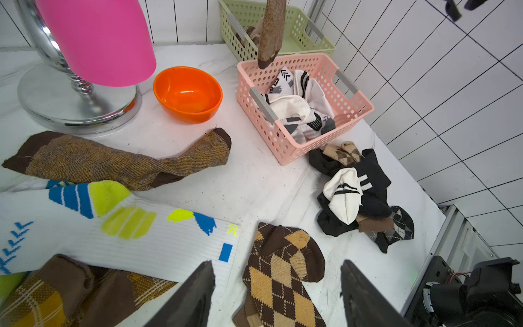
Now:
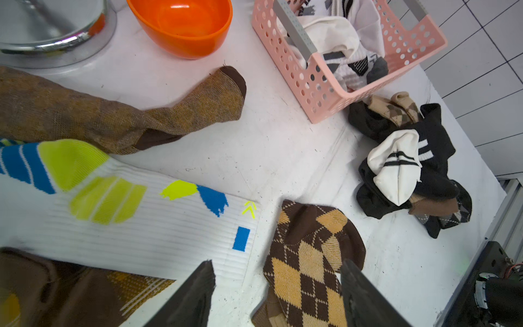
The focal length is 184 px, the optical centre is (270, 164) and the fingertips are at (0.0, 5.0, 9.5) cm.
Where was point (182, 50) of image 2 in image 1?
[186, 118]
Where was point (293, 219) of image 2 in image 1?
[266, 237]
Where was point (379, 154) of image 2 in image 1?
[331, 186]
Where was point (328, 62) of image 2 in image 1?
[290, 123]
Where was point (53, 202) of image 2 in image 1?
[91, 224]
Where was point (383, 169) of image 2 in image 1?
[334, 197]
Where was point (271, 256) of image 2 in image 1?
[249, 265]
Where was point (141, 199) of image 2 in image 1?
[153, 222]
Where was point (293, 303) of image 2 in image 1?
[266, 303]
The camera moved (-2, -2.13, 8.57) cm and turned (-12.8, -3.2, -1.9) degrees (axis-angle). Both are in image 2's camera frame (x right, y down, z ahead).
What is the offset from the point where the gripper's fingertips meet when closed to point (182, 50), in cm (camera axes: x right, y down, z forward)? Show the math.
Same point in image 1: (186, 118)
Lens distortion: small, but non-square pixels can throw off triangulation
Depth ≈ 21.1 cm
Right of the camera ≈ -10.1 cm
Down from the camera ≈ -12.3 cm
Offset = (right, down, depth) - fingertips = (-10.1, -12.3, 21.1) - (0.0, 5.0, 9.5) = (-10.1, -17.3, 11.6) cm
Would the fingertips close on that exact spot? no
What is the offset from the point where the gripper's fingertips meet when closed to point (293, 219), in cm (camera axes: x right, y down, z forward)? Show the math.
Same point in image 1: (266, 237)
Lens distortion: small, but non-square pixels can throw off triangulation
Depth ≈ 22.5 cm
Right of the camera ≈ 2.8 cm
Down from the camera ≈ 6.3 cm
Offset = (right, down, depth) - fingertips = (2.8, 6.3, 22.5) - (0.0, 5.0, 9.5) = (2.8, 1.3, 13.0) cm
Would the fingertips close on that exact spot? no
